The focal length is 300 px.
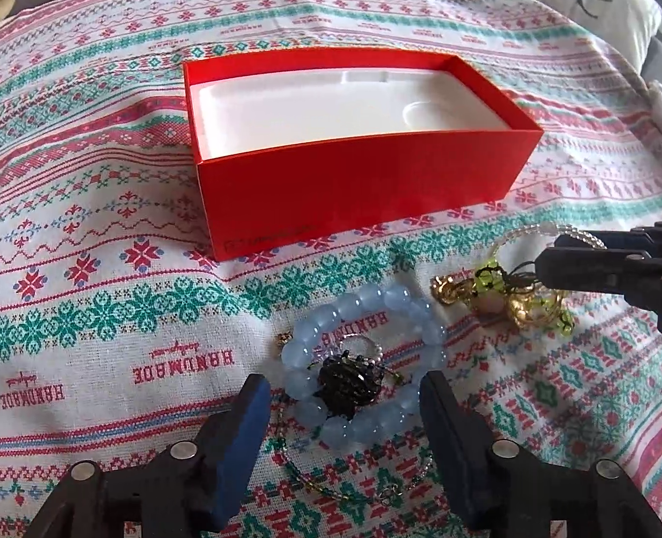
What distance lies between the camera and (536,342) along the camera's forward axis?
0.515ft

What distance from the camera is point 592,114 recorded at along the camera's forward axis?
33.7cm

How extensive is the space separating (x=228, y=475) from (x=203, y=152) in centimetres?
11.5

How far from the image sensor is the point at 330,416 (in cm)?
12.6

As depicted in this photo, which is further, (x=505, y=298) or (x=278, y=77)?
(x=278, y=77)

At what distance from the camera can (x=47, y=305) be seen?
0.377 feet

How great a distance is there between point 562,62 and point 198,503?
60.7 centimetres

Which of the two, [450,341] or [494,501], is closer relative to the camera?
[494,501]

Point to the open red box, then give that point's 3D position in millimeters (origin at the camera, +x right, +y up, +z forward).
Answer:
(358, 200), at (13, 32, 163)

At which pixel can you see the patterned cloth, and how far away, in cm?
(107, 297), 12.4 cm

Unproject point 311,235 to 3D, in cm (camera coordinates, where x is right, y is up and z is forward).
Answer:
(-0.9, 1.6, 17.2)

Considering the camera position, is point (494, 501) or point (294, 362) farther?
point (294, 362)

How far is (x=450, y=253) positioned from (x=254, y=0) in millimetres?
354

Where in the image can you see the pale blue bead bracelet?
(363,355)

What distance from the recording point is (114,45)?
0.850ft

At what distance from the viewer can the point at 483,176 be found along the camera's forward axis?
183mm

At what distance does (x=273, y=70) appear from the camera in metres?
0.181

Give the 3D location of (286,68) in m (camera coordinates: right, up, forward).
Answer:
(-0.027, 0.117, 0.183)

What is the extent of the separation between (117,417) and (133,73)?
0.780 ft

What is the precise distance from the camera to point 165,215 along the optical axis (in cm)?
15.8
